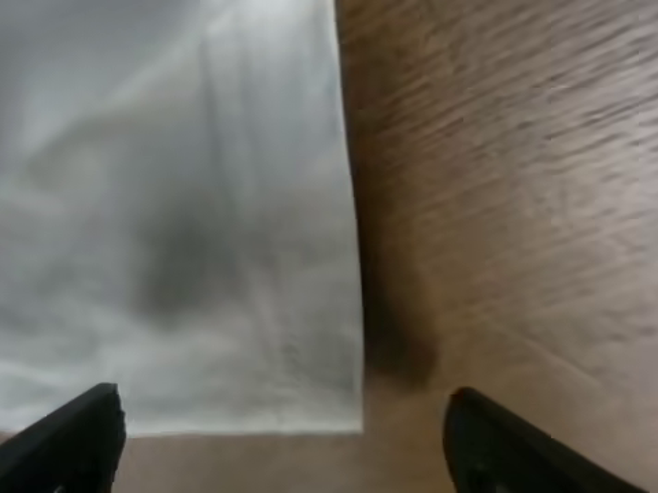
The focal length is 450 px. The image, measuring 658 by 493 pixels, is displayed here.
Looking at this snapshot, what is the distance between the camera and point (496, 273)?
0.090 meters

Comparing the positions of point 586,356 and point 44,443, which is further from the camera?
point 586,356

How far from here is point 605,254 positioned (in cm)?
8.7

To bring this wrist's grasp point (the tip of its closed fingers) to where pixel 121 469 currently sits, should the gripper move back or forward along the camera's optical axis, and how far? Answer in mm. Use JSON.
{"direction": "forward", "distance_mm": 39}

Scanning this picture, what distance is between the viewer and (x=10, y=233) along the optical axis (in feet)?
0.284

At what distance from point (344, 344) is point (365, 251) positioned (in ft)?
0.083

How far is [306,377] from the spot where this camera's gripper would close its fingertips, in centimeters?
1.4

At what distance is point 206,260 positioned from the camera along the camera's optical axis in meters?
0.090

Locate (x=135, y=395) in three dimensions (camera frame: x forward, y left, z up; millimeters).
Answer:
(113, 52, -40)

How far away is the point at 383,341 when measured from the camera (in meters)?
0.100

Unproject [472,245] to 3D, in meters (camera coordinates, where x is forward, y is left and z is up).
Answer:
(0.087, -0.027, 0.000)

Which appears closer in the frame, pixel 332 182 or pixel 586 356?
pixel 332 182

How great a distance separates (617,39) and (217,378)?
102 mm

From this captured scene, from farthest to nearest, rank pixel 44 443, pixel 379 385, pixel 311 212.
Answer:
1. pixel 379 385
2. pixel 311 212
3. pixel 44 443

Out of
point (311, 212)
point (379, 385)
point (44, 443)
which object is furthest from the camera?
point (379, 385)

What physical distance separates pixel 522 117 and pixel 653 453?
98mm

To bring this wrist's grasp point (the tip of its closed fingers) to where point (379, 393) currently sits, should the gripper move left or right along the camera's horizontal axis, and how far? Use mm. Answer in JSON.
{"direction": "right", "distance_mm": 22}

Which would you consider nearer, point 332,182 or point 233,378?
point 332,182

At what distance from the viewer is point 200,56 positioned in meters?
0.069

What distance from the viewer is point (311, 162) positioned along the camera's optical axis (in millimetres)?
78

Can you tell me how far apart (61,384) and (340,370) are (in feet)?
0.247

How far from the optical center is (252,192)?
0.081m

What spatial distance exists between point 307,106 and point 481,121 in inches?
1.11

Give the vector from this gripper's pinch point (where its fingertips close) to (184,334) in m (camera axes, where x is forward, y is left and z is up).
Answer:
(0.007, 0.024, 0.014)

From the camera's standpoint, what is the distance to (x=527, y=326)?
0.097 meters

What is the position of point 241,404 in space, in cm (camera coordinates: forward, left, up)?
(11.4, 2.3, -4.1)
